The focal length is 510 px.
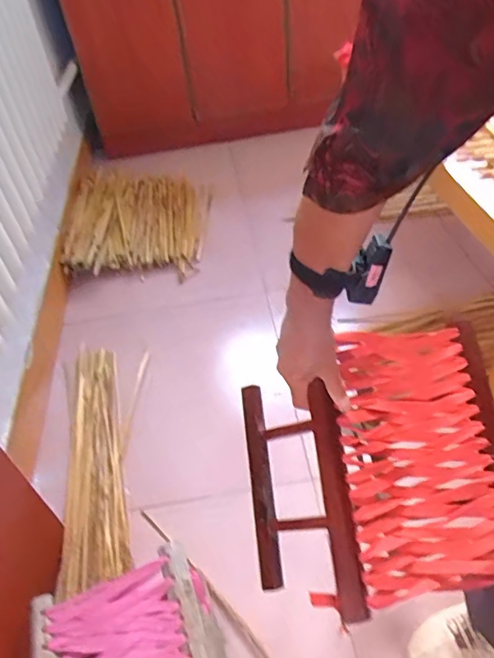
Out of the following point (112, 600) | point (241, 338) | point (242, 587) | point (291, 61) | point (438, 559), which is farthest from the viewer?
point (291, 61)

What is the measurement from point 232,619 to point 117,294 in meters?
0.839

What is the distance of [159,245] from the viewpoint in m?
1.426

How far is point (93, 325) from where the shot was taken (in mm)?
1322

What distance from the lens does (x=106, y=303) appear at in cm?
133.0

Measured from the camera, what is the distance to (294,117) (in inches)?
65.91

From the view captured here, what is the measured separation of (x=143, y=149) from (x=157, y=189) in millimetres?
399

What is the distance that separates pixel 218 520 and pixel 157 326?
54.0 centimetres

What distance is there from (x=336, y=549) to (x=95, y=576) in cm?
53.1

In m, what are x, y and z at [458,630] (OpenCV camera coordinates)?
(0.306, 0.437, 0.736)

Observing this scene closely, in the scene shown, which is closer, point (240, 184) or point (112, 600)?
point (112, 600)

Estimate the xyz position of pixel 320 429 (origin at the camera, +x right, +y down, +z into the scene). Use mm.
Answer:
(79, 109, 549)

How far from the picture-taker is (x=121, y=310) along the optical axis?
1.325 metres

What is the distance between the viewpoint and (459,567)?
1.817 feet

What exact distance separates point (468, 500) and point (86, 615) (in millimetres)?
536

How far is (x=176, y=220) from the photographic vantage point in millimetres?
1521

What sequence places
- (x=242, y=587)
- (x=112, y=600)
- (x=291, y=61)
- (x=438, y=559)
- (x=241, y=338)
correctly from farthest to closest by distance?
(x=291, y=61) > (x=241, y=338) > (x=242, y=587) > (x=112, y=600) > (x=438, y=559)

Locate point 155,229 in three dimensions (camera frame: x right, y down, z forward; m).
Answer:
(-0.259, -0.282, 1.438)

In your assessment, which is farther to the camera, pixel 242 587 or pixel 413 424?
pixel 242 587

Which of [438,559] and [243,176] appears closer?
[438,559]

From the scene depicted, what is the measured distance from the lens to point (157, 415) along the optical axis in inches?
45.78

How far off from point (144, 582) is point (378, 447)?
16.05 inches

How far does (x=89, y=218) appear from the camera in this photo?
1.464m
